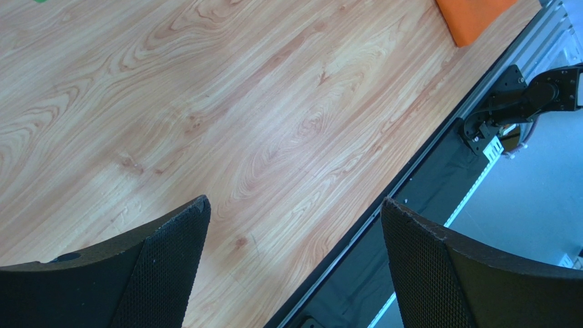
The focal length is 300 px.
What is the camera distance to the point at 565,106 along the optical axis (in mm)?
436

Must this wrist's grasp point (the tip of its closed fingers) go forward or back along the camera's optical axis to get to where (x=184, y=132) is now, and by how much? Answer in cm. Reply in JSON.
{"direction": "forward", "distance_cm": 22.2}

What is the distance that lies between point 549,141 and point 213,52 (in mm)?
717

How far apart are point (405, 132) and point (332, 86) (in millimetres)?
154

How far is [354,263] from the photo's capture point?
475mm

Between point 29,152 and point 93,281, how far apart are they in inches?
13.73

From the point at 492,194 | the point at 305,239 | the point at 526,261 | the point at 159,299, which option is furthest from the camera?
the point at 492,194

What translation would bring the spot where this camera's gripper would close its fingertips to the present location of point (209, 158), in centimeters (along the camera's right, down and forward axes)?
(-11.1, -3.0, 23.4)

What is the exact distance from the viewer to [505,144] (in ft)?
1.932

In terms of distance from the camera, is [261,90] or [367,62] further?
[367,62]

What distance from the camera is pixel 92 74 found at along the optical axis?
0.331m

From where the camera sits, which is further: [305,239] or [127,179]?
[305,239]

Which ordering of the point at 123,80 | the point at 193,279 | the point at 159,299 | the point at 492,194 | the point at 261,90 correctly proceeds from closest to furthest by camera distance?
the point at 159,299 → the point at 193,279 → the point at 123,80 → the point at 261,90 → the point at 492,194

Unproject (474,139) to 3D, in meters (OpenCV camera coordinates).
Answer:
(0.333, -0.051, 0.546)

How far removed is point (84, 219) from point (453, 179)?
573mm

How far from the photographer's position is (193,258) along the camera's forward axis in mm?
126

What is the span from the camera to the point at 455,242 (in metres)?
0.089

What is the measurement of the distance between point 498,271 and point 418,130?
0.486 metres

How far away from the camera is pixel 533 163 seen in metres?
0.626

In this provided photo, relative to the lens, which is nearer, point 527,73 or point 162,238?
point 162,238

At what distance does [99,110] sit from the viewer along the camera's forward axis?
0.336 metres

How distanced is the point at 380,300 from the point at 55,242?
0.464 metres

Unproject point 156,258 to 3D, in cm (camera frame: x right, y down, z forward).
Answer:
(-4.4, 2.9, 9.3)

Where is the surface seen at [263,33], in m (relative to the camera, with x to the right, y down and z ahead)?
(-0.043, -0.182, 0.401)

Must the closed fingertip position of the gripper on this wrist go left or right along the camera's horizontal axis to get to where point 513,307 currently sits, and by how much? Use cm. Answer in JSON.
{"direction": "right", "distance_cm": 4.4}

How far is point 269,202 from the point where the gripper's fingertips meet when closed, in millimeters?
273

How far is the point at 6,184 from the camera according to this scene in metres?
0.308
